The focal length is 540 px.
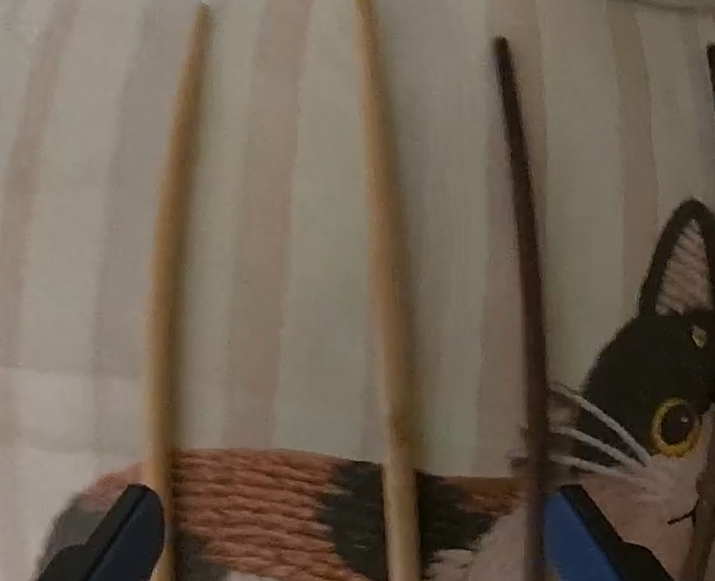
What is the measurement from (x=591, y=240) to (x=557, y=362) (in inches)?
1.40

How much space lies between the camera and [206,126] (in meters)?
0.144

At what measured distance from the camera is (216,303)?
140 millimetres

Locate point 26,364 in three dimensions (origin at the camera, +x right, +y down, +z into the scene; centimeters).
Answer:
(-9.9, 2.0, 13.9)

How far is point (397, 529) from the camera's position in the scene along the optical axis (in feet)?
0.423

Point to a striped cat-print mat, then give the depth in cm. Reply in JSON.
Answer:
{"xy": [16, 141], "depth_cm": 14.5}

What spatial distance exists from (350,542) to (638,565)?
0.080m

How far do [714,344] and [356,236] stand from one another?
11.2 centimetres

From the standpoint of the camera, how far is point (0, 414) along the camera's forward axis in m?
0.137

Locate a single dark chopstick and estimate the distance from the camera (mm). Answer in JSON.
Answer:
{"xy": [528, 360], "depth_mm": 135}

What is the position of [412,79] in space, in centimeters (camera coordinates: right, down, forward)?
(1.5, -6.0, 14.5)

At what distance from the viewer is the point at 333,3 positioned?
147 mm

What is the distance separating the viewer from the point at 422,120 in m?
0.144

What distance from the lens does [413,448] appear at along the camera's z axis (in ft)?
0.441

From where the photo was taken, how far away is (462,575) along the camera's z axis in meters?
0.131

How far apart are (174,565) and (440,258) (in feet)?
0.369
